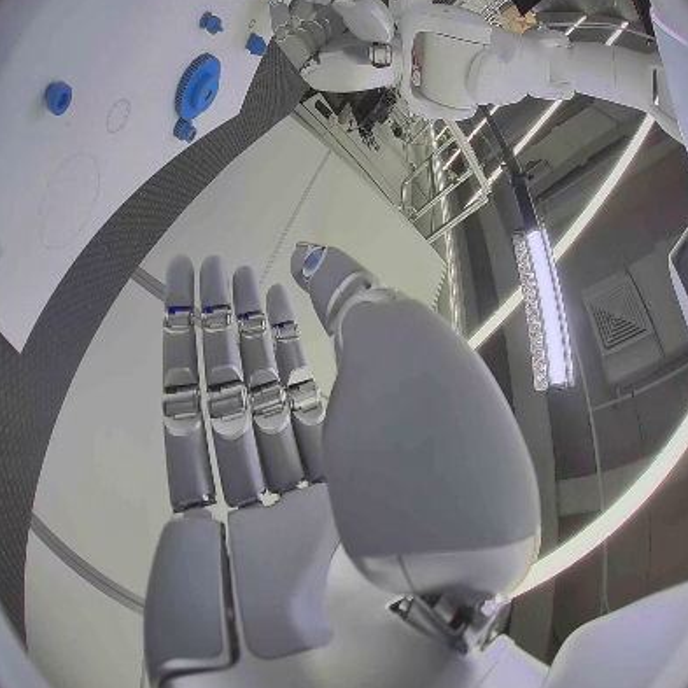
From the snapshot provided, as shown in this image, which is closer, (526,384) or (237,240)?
(237,240)

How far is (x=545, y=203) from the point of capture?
7.737 ft

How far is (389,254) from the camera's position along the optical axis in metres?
1.43

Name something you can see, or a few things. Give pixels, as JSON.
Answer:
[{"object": "blue gear", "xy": [202, 79]}]

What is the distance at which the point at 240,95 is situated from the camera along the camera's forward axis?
27.1 cm

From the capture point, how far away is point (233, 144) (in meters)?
0.40

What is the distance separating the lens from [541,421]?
6.608 ft

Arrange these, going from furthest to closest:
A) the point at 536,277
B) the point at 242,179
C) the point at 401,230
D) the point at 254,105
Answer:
the point at 401,230 → the point at 242,179 → the point at 536,277 → the point at 254,105

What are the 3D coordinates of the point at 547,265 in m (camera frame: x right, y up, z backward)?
(0.559, 0.174, -0.499)

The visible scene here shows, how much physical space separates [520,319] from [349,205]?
2.26 meters

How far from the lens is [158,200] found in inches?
9.76

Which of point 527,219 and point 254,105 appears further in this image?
point 527,219

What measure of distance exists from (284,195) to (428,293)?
1052 mm

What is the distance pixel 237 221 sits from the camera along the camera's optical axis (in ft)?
3.77

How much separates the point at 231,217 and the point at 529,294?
4.360 feet

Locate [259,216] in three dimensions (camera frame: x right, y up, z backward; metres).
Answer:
(-0.479, 0.580, -1.232)

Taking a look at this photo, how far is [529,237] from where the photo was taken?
0.53 m

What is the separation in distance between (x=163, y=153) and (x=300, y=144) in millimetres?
1256
